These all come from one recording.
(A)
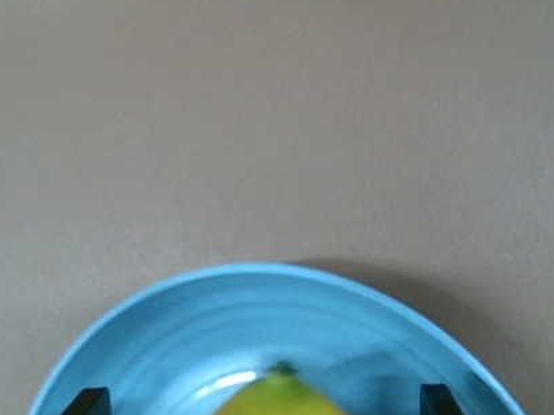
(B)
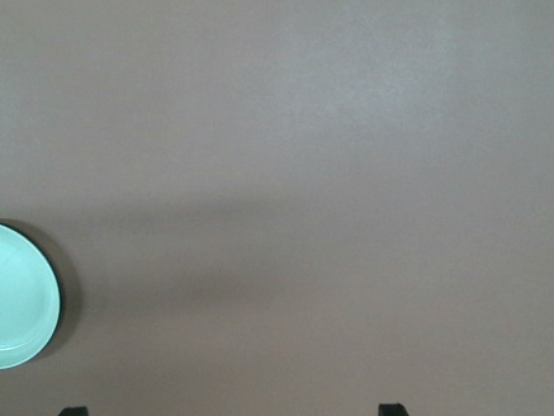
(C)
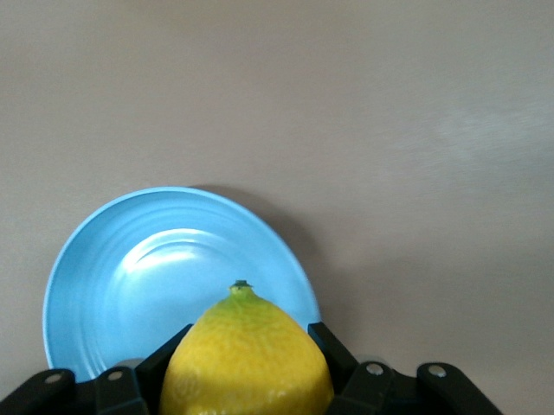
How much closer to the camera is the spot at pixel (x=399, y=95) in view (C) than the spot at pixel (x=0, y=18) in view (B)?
36.4 centimetres

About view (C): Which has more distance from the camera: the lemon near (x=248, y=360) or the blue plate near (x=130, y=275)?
the blue plate

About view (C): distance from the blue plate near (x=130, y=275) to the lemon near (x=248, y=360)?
17.8 centimetres

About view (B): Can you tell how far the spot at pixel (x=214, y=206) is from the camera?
60.8 centimetres

